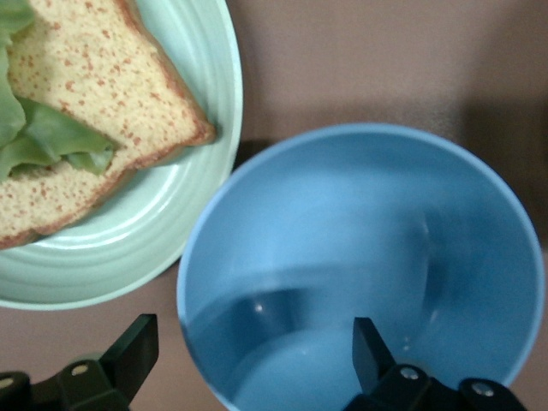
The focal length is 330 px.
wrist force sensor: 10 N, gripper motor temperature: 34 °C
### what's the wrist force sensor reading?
10 N

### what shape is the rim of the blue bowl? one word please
round

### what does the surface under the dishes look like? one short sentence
it's a plain, brownish surface.

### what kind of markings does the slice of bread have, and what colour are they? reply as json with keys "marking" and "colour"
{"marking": "speckles", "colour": "reddish brown"}

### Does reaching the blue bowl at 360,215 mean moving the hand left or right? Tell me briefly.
Right, as far as I can tell.

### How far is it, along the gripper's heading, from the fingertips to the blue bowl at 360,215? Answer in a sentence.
It's 0.4 in.

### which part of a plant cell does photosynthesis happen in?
the chloroplasts

